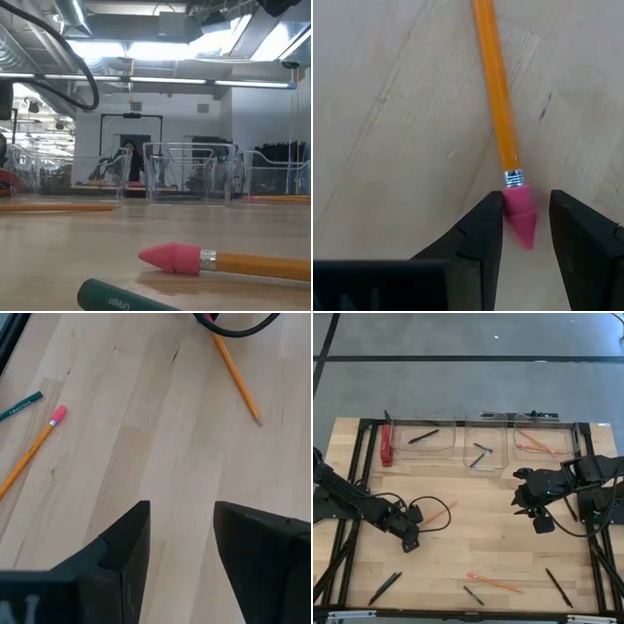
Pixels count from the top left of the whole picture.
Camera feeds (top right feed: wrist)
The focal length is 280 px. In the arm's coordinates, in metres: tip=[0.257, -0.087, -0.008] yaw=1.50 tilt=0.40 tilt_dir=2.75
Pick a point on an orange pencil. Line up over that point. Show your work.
Orange pencil: pixel (498, 95)
Going straight down, the gripper lands at: (524, 207)
Gap right in the picture ≈ -0.011 m
Gap up in the picture ≈ 0.043 m
Picture right, in the arm's axes = (cos(yaw), sin(yaw)) = (cos(1.50), sin(1.50)) = (0.071, 0.997)
Picture up, in the arm's axes = (-sin(yaw), cos(yaw)) = (-0.997, 0.071)
Move = gap right · picture right + gap up · picture up = -0.011 · (0.071, 0.997) + 0.043 · (-0.997, 0.071) = (-0.044, -0.008) m
Target = tip + move = (0.257, -0.087) + (-0.044, -0.008) = (0.213, -0.095) m
Distance to move = √((-0.044)² + (-0.008)²) = 0.045 m
Already lined up (within 0.02 m)? 0.045 ≥ 0.02, so no
